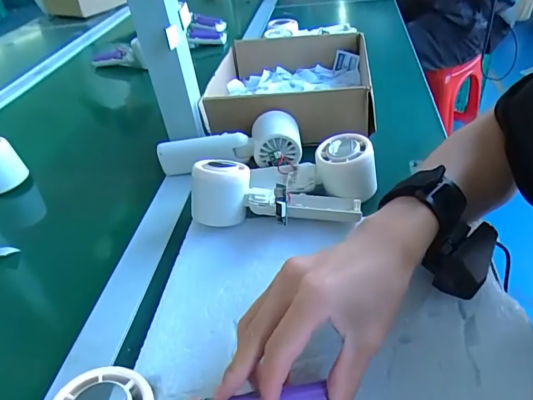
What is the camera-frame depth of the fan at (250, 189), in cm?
39.6
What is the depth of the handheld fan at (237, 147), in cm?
49.0
